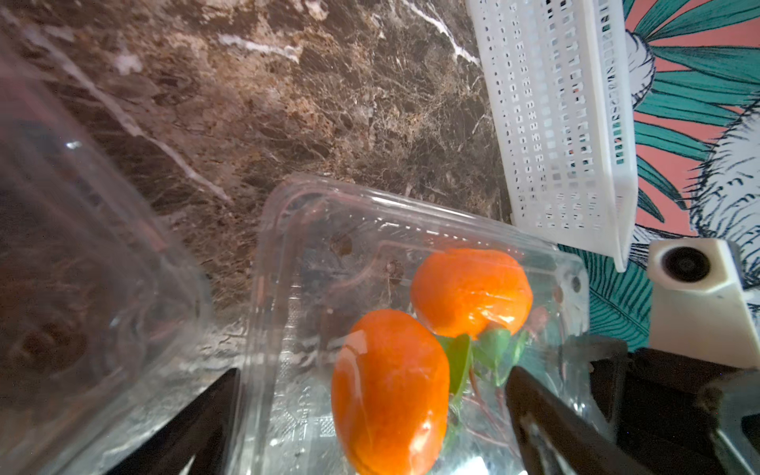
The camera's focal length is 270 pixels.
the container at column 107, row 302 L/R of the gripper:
Left
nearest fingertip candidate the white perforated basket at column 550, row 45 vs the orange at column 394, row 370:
The orange
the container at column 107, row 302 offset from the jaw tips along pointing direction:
15 millimetres
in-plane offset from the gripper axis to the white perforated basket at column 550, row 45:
Right: 159 millimetres, then up: 119 millimetres
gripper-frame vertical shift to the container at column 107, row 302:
Up: 21 millimetres
